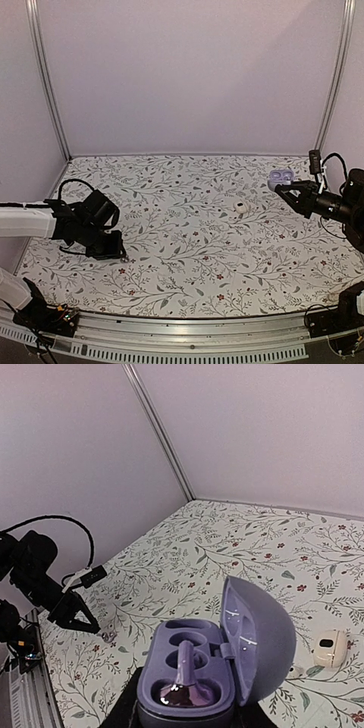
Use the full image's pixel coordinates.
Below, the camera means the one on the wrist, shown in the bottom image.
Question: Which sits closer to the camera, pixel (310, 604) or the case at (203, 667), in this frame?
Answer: The case at (203, 667).

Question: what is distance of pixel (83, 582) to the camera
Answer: 476 millimeters.

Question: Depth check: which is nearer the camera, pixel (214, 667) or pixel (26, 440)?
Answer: Pixel (214, 667).

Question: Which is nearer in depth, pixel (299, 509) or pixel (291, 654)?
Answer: Pixel (291, 654).

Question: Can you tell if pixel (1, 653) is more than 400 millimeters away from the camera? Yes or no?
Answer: Yes.

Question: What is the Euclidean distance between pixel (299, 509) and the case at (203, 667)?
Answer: 646 millimeters.

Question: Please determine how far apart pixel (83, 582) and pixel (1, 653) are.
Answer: 485 millimeters.

